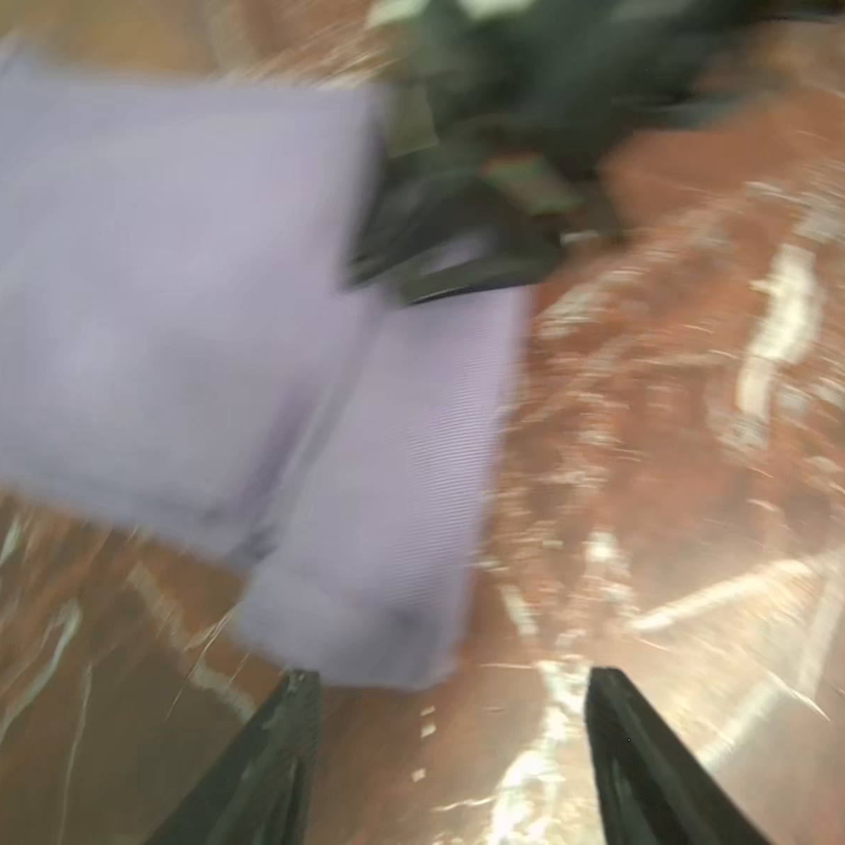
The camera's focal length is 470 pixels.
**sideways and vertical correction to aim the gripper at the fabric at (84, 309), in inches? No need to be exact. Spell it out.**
Eight inches to the left, then one inch up

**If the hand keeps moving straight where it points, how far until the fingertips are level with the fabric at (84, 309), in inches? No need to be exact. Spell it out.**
Seven inches

